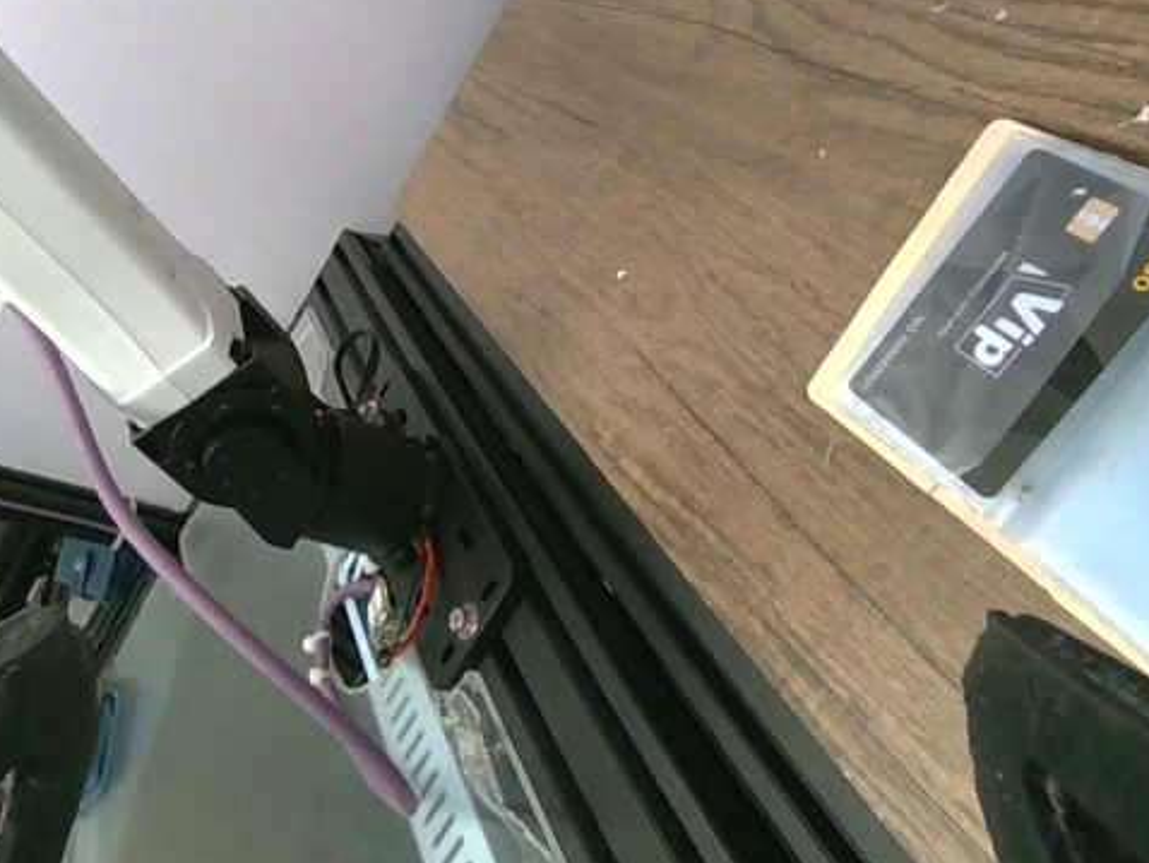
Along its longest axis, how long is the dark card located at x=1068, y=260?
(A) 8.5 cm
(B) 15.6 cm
A
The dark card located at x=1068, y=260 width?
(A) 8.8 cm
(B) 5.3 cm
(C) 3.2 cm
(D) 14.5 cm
B
